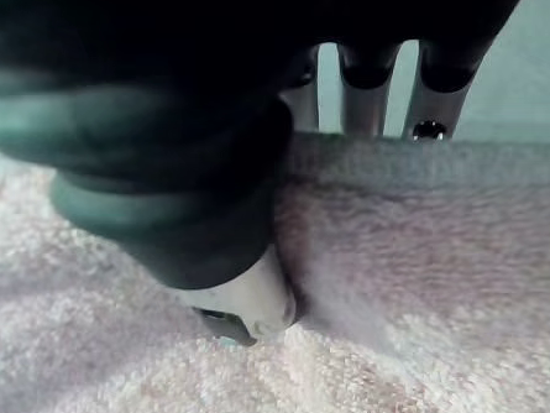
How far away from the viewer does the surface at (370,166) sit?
The depth is 10.0 cm.
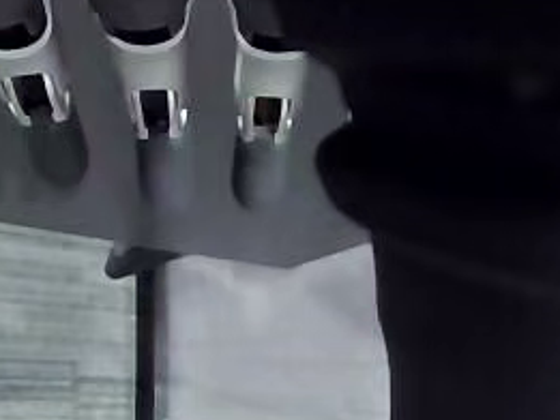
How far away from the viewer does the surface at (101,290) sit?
The depth is 71.9 cm.
